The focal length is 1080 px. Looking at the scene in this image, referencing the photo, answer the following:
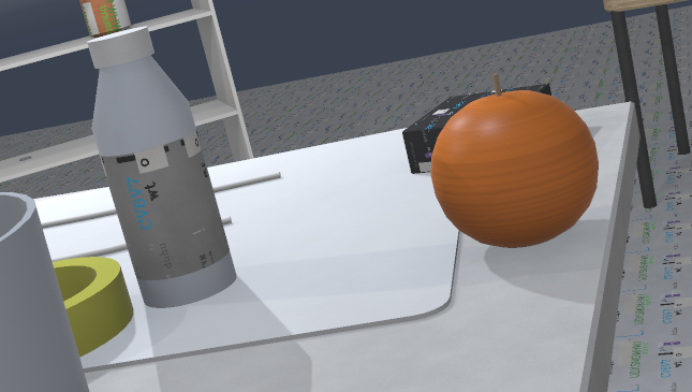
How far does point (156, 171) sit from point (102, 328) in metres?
0.078

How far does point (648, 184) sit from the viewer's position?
91.86 inches

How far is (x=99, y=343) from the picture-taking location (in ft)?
1.659

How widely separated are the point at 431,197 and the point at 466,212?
13.0 centimetres

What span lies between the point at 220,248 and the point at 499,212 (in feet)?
0.483

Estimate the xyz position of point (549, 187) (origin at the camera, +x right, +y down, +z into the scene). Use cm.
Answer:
(8.8, -0.4, 47.2)

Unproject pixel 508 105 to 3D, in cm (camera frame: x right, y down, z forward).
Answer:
(7.2, -4.0, 48.4)

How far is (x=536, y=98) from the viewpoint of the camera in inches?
19.29

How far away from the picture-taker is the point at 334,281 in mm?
517

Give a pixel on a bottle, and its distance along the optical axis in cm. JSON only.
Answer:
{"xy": [157, 175], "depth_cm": 51.8}

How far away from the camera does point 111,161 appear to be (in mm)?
522

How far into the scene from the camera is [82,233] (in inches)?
28.69

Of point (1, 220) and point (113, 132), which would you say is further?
point (113, 132)

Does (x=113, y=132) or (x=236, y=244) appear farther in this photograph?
(x=236, y=244)

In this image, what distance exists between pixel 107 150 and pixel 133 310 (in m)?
0.084

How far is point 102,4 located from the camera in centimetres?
171.7

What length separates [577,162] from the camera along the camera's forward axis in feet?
1.566

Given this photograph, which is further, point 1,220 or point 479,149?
point 479,149
